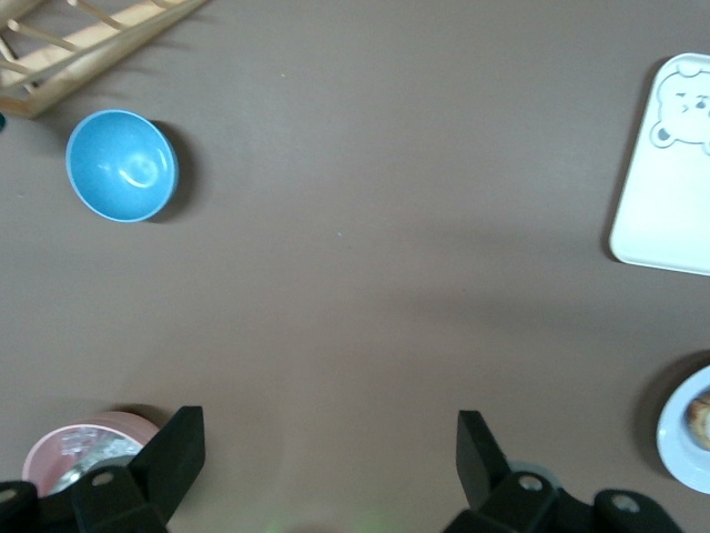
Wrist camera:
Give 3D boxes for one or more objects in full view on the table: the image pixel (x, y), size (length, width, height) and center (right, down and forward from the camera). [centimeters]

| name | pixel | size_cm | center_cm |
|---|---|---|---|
| blue bowl | [119, 163] | [13.3, 12.5, 4.9] | [-29.5, -12.8, 55.9] |

